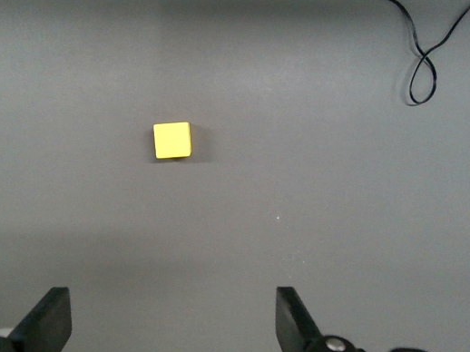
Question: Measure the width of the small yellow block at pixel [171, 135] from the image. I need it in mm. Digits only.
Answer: 52

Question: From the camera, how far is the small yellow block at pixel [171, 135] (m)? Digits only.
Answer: 0.52

